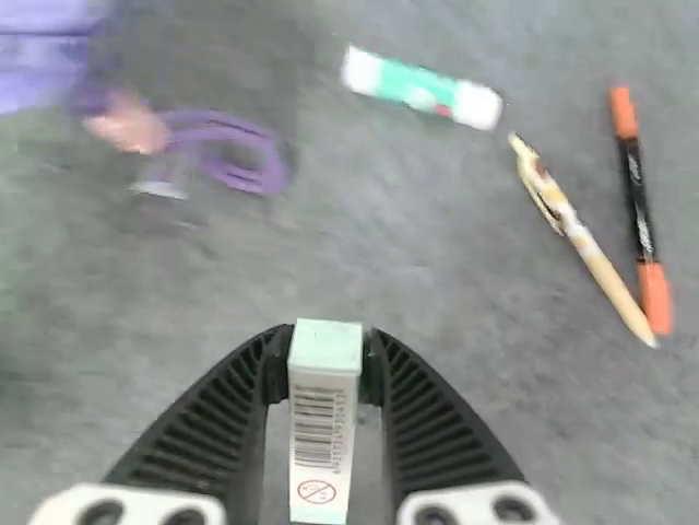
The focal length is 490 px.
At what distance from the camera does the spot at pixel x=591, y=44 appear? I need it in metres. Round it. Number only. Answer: 0.29
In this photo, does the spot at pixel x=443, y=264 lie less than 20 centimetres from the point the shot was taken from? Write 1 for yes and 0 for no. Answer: 0
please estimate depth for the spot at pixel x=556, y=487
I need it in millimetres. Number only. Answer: 297
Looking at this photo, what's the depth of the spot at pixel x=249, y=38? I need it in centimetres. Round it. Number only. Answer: 27
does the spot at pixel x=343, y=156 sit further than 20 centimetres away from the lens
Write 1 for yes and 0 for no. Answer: 1
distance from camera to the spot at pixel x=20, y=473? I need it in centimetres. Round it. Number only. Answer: 27
